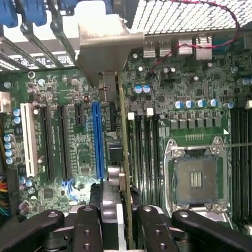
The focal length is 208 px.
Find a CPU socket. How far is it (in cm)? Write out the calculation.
Pixel: (194, 178)
Endpoints: (163, 176), (227, 174)
Apparent size = sqrt((227 - 163)^2 + (176 - 174)^2) = 64 px
Real size ≈ 7.7 cm
Depth = focal length * real size / apparent size = 208 * 7.7 / 64 = 25.0 cm
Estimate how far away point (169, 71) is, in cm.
23.8
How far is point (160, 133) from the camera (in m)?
0.247
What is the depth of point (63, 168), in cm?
24.9
